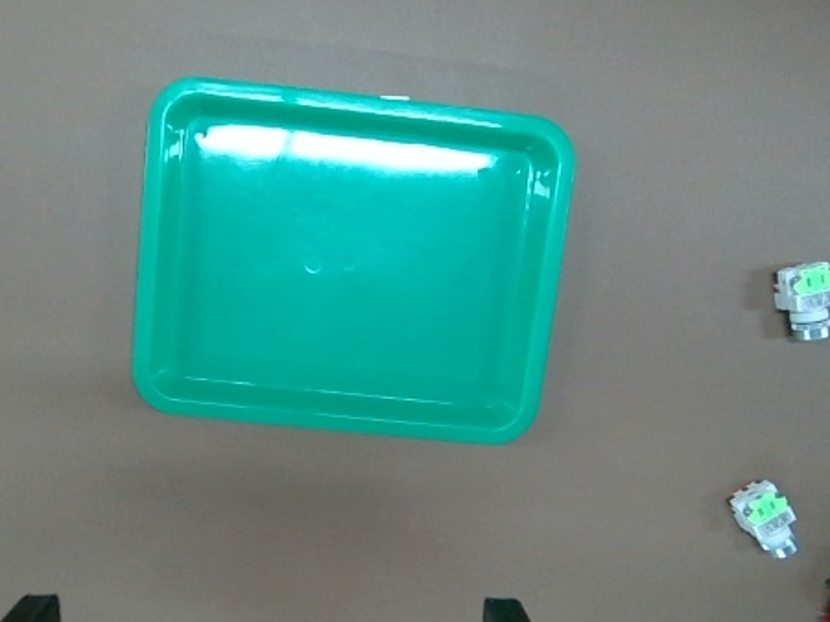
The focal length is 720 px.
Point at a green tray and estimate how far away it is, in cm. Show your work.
Position in the image: (353, 253)
Edges: (142, 242), (555, 282)
Size in pixels = sqrt((555 - 142)^2 + (282 - 242)^2) = 415 px
Real size: about 32.9 cm
Distance from the camera = focal length * real size / size in pixels = 720 * 32.9 / 415 = 57.1 cm
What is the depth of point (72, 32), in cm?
55.5
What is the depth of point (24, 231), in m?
0.583
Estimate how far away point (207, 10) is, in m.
0.555
